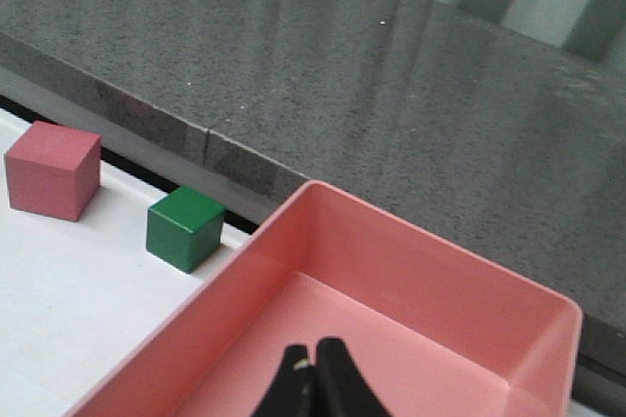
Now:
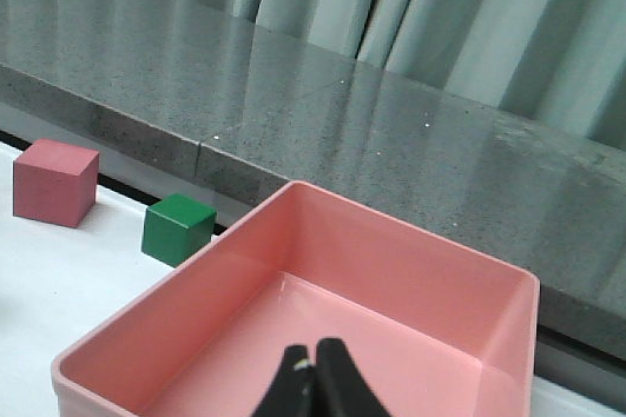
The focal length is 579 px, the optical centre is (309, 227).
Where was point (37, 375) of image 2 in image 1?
[25, 414]
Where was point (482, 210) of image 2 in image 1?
[527, 206]
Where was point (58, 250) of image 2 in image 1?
[57, 251]
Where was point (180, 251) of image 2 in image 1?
[186, 253]
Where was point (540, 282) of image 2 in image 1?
[583, 311]
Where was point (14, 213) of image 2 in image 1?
[11, 206]
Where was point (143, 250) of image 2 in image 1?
[148, 248]
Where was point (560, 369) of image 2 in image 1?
[598, 397]
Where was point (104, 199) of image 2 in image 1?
[110, 181]
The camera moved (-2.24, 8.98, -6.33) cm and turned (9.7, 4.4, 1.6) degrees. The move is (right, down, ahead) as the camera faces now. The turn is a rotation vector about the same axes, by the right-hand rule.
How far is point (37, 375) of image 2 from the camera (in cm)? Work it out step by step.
Same point in image 1: (25, 414)
Lens distortion: small
Without the rotation = (25, 414) rotated by (-9.7, -4.4, -1.6) degrees = (-50, 551)
Disparity in y = 551 − 375 = 176 px
Pixels from centre = 551 − 227 = 324 px
Depth = (focal length × move down − pixels from centre × move ahead) / disparity = (579 × 8.98 − 324 × (-6.33)) / 176 = (5199.42 − (-2050.92)) / 176 = 7250.34 / 176 = 41.2 cm
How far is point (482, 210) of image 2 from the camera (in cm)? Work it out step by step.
Same point in image 1: (527, 206)
Lens distortion: small
Without the rotation = (527, 206) rotated by (-9.7, -4.4, -1.6) degrees = (480, 298)
Disparity in y = 298 − 210 = 88 px
Pixels from centre = 298 − 227 = 71 px
Depth = (focal length × move down − pixels from centre × move ahead) / disparity = (579 × 8.98 − 71 × (-6.33)) / 88 = (5199.42 − (-449.43)) / 88 = 5648.85 / 88 = 64.2 cm
